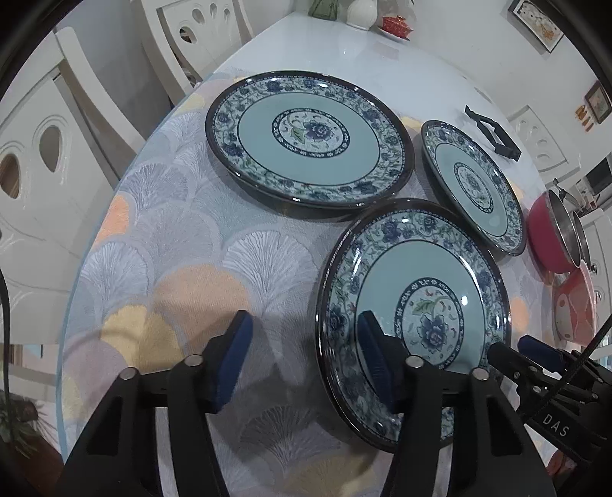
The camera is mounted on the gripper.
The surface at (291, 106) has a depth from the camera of 18.8 cm.
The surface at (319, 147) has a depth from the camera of 17.5 cm.
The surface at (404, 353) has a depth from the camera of 7.8 cm.
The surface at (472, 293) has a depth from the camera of 15.4 cm.
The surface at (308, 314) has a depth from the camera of 12.9 cm.
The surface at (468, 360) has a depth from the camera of 13.2 cm.
